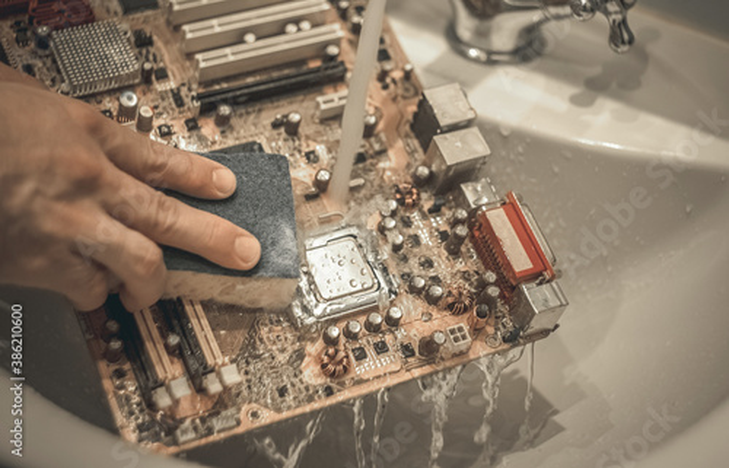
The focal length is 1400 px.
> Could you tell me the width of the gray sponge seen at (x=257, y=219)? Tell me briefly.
69 millimetres or so.
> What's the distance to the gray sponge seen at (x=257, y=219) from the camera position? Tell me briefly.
Close to 674 millimetres.
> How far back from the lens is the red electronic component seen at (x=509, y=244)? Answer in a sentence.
The camera is 711 millimetres from the red electronic component seen at (x=509, y=244).
